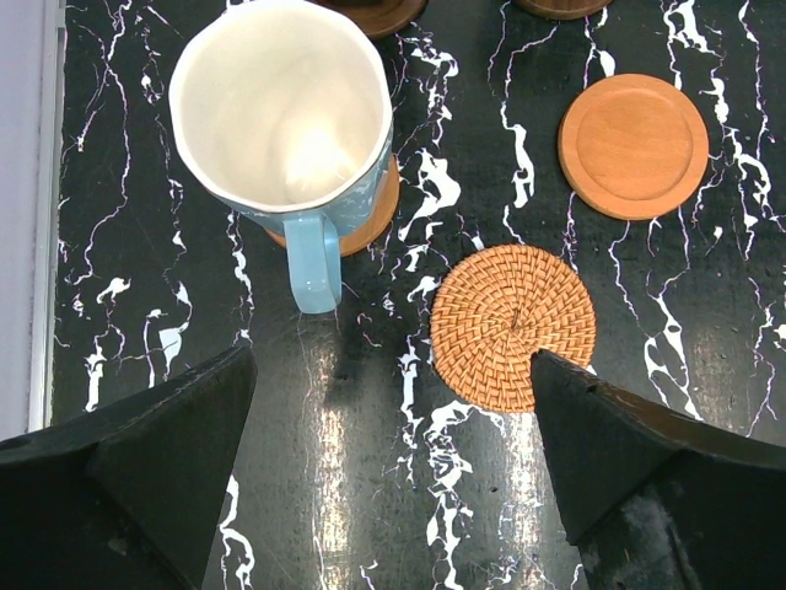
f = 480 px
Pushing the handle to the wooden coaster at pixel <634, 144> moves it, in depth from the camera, farther
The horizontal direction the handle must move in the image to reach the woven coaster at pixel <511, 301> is right.
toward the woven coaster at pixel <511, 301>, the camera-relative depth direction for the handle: farther
